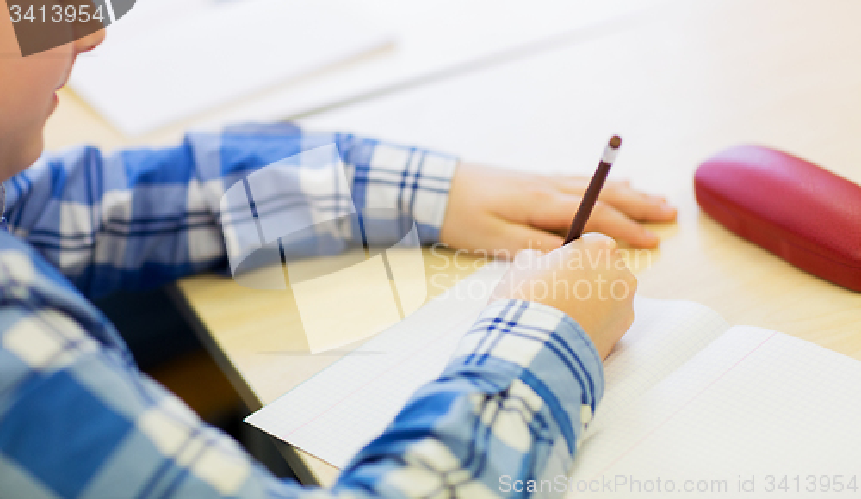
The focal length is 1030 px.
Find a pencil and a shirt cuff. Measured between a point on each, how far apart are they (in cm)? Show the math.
Pencil: pixel (593, 190), depth ≈ 63.3 cm
Shirt cuff: pixel (536, 360), depth ≈ 56.9 cm
Offset in the image plane ≈ 10.6 cm
Depth offset = 63.3 - 56.9 = 6.4 cm
Distance = √(offset in the image plane² + depth offset²) = √(10.6² + 6.4²) = 12.4 cm
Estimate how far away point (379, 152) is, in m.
0.782
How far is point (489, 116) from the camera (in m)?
0.931
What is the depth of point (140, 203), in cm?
77.1
